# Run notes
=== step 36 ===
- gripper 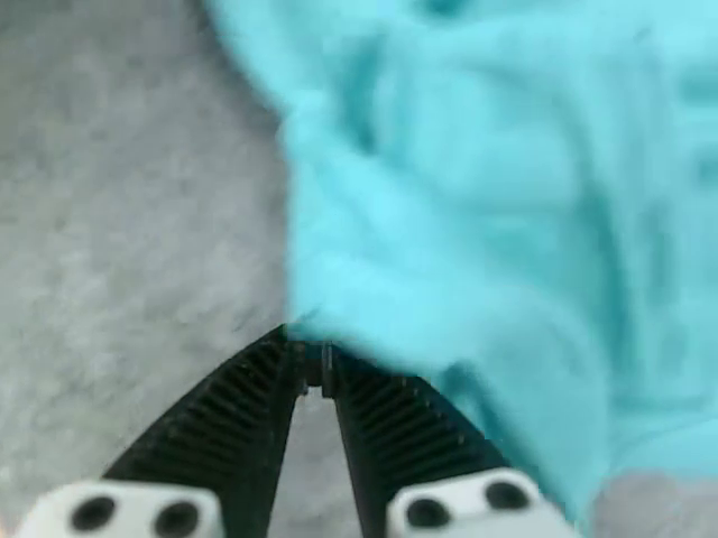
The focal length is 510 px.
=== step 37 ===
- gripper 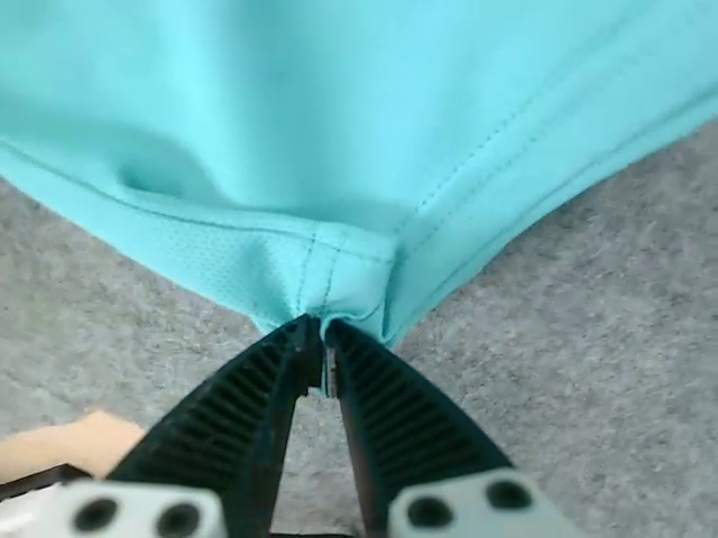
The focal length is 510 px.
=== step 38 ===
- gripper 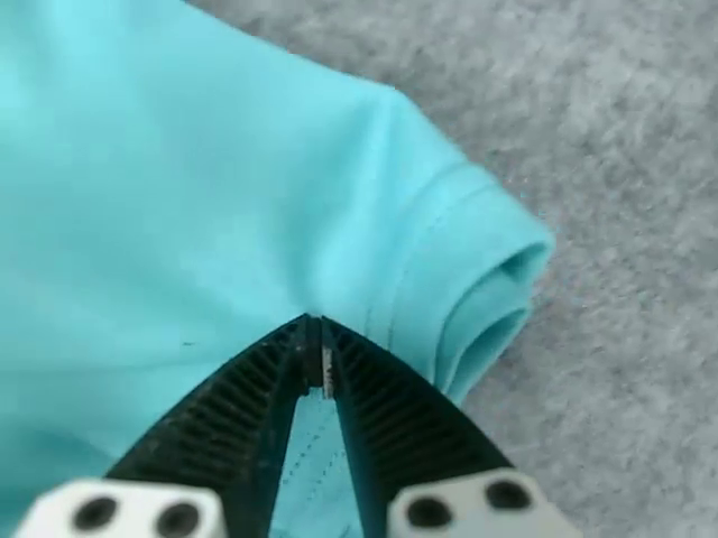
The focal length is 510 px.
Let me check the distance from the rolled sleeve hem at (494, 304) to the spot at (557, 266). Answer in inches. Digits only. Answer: 0.9
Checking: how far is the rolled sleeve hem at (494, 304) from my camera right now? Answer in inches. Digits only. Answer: 4.9
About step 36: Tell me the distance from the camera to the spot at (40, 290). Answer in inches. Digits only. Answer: 5.6
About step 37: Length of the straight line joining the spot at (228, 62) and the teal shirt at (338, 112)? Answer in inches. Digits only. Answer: 1.2
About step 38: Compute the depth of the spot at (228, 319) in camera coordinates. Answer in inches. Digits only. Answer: 5.5
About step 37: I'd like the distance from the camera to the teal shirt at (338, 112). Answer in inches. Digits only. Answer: 5.4
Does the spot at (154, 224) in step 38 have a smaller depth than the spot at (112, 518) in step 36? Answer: no
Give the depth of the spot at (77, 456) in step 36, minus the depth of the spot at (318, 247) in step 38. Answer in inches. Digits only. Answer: 1.2
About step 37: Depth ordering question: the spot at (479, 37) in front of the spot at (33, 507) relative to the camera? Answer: yes
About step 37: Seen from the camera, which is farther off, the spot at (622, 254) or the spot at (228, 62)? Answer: spot at (622, 254)
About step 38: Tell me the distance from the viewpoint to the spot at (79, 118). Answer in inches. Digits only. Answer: 4.8
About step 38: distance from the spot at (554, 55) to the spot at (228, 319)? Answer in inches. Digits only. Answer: 4.1
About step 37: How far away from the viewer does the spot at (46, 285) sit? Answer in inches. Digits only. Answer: 7.0
